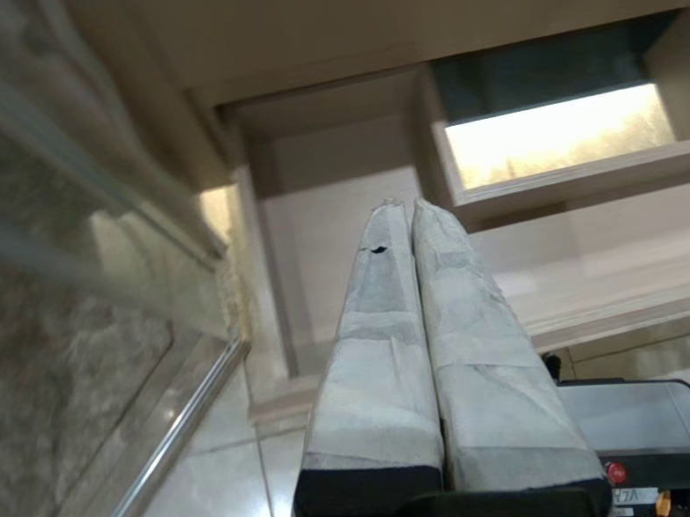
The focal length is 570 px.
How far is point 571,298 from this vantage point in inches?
31.81

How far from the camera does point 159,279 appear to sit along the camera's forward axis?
67.0 cm

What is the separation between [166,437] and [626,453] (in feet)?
2.366

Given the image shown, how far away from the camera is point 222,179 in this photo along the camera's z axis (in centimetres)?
87.7

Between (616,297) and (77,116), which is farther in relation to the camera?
(616,297)

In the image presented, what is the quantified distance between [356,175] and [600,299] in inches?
15.71

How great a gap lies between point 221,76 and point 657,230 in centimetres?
65.5

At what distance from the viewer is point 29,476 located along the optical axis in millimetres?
983

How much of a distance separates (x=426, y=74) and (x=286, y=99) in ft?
0.627

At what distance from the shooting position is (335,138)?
0.860 m

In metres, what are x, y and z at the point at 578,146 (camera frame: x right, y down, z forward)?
(0.372, -0.178, 0.890)

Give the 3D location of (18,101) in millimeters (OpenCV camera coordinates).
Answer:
(-246, -118, 429)

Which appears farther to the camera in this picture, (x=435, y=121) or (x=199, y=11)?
(x=435, y=121)

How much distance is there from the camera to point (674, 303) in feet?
2.243

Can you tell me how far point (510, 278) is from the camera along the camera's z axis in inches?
31.96

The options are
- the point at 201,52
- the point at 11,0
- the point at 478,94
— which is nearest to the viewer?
the point at 11,0

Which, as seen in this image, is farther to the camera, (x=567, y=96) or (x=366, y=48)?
(x=567, y=96)

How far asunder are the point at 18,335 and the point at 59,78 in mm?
726

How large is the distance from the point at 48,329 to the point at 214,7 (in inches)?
30.11

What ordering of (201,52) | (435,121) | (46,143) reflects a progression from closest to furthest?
(46,143)
(201,52)
(435,121)

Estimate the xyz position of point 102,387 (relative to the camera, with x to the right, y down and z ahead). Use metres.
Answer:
(-0.429, 0.228, 1.014)

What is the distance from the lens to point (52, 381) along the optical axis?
1.019 metres

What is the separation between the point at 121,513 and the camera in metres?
0.952
